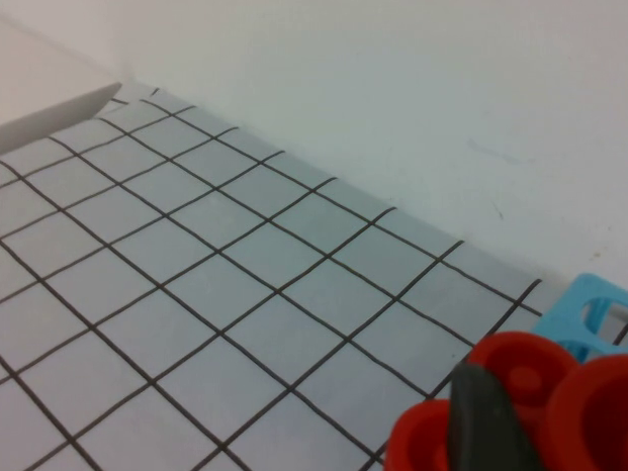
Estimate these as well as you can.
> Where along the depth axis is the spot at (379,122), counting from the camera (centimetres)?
Approximately 35.3cm.
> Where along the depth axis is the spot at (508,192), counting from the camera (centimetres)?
It's about 31.9cm away.
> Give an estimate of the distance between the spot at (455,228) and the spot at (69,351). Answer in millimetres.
It comes to 214mm.
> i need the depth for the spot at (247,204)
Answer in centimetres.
37.4cm.
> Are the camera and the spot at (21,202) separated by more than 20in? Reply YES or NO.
NO.
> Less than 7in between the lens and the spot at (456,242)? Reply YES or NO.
NO.
